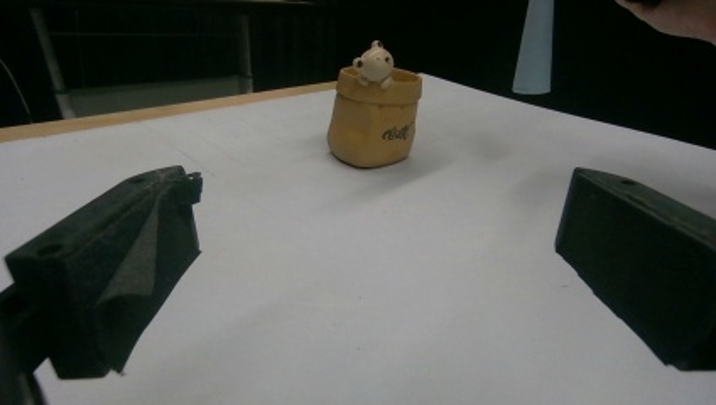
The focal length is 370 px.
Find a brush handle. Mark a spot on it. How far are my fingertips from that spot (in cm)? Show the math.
Where the fingertips would meet: at (374, 186), depth ≈ 10.8 cm
Brush handle: at (534, 46), depth ≈ 29.7 cm
Forward = object depth − fingertip depth = 29.7 − 10.8 = 18.9 cm
Right of the fingertips ≈ 13.9 cm
Down from the fingertips ≈ -12.3 cm
Straight-line distance = √(forward² + right² + down²) = √(18.9² + 13.9² + (-12.3)²) = 26.5 cm
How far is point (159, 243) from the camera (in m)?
0.075
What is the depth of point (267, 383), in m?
0.153
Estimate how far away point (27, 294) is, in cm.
5.2
